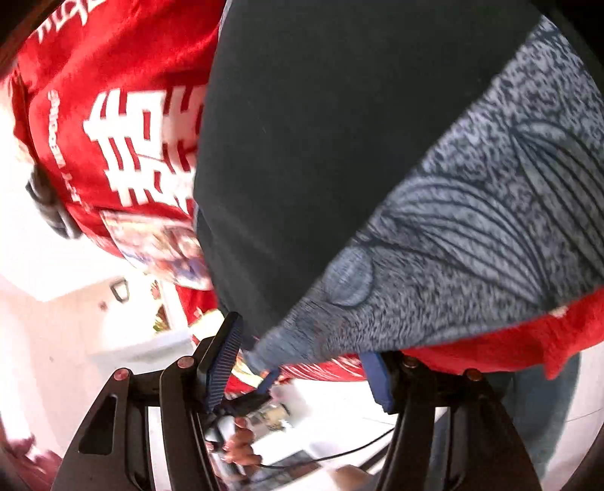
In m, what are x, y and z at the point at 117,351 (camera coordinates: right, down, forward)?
(-1.961, 1.029, 1.826)

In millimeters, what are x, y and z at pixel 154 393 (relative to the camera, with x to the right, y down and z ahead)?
(-50, 47, 60)

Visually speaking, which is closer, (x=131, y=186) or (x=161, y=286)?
(x=131, y=186)

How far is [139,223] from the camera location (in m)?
0.52

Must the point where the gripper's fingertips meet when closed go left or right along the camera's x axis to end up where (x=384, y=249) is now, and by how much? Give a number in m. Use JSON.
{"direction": "right", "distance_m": 0.027}

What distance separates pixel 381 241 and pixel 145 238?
0.64m

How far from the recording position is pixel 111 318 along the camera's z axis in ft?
6.22

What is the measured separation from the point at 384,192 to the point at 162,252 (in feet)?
2.10

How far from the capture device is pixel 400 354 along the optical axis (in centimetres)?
7.9

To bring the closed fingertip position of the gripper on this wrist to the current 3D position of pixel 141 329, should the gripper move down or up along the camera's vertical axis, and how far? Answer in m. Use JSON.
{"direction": "down", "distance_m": 0.730}

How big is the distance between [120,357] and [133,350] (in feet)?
0.72

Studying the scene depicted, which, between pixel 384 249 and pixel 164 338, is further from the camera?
pixel 164 338

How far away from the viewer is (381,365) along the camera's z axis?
3.05 inches

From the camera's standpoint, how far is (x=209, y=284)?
74.2 cm

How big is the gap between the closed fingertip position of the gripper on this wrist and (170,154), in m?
0.46

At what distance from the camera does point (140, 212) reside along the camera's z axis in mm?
518

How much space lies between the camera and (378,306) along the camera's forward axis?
0.08 m

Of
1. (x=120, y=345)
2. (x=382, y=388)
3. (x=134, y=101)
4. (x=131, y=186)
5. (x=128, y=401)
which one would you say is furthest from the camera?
(x=120, y=345)

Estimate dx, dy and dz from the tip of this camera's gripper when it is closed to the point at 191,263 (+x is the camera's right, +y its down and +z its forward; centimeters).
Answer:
(-30.2, -1.9, 49.0)

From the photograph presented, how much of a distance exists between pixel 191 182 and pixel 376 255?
51.8cm

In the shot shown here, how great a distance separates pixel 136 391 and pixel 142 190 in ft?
1.95

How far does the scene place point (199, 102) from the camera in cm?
34.5

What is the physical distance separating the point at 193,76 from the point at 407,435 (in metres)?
0.49

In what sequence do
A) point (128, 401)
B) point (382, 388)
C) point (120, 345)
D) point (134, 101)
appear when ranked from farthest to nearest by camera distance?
point (120, 345), point (134, 101), point (382, 388), point (128, 401)

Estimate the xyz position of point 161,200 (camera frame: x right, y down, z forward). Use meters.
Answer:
(-0.352, -0.148, 0.518)

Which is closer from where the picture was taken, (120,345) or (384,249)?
(384,249)

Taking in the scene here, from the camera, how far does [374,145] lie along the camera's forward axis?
6.2 cm
